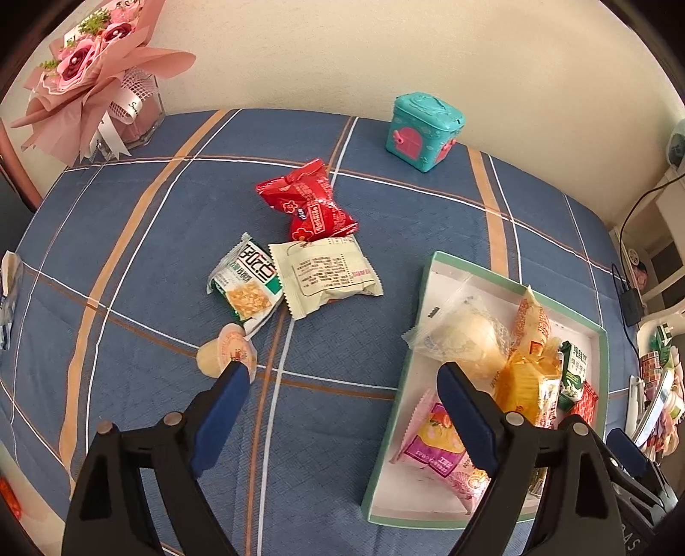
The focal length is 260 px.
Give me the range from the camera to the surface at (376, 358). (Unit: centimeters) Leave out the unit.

21.1

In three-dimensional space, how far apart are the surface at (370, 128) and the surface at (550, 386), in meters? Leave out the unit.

0.395

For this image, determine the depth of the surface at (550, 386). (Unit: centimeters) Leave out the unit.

13.3

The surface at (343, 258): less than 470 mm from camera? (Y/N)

Y

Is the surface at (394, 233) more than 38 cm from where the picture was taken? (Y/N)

N

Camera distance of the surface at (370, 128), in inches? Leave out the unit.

13.5

